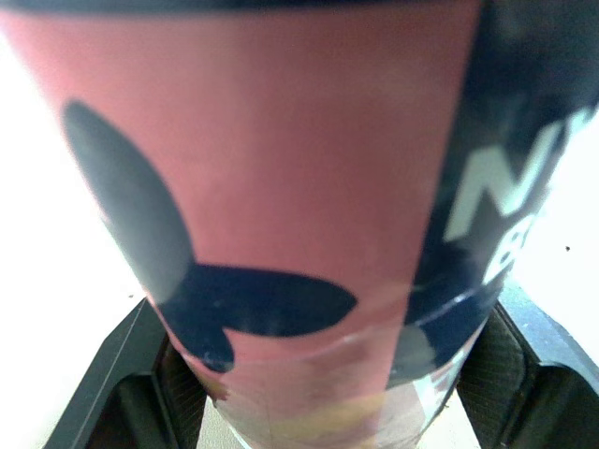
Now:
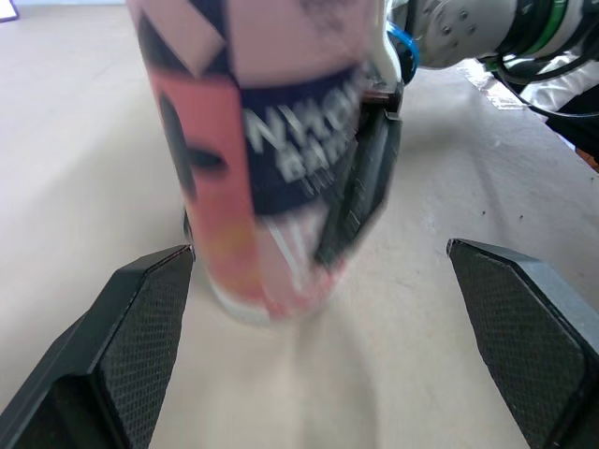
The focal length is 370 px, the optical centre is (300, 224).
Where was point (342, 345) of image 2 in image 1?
out of view
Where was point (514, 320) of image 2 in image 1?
on the gripper
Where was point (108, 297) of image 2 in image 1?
on the gripper
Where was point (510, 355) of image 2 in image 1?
on the gripper
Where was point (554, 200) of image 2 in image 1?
out of view
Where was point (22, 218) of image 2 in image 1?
out of view
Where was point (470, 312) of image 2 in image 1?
on the gripper
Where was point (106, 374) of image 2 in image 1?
on the gripper
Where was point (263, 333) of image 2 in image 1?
out of view
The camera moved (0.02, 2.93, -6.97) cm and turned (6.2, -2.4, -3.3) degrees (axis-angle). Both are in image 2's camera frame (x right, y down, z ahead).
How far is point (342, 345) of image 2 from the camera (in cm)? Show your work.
In image 1: out of view, so can't triangulate
Depth by eye ≈ 13.5 cm
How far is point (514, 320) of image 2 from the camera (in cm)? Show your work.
In image 1: it moves with the camera, so can't triangulate
Depth by eye ≈ 7.3 cm
